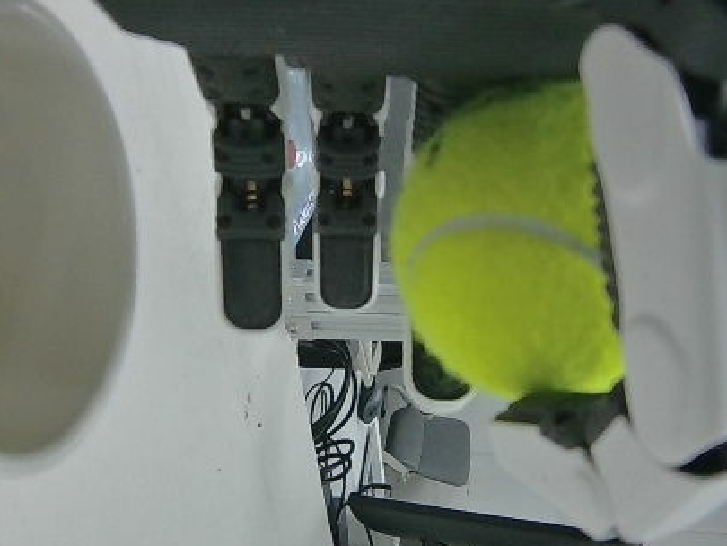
How far is the spot at (139, 117) away from the spot at (562, 342)? [inches] Answer in JSON.
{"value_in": 13.5}

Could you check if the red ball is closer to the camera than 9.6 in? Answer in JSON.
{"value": null}

Find the ball and give the pixel. Answer in JSON.
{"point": [508, 237]}

Between the spot at (600, 489) and the spot at (492, 193), what's the distance? [inches] Answer in JSON.
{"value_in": 1.6}

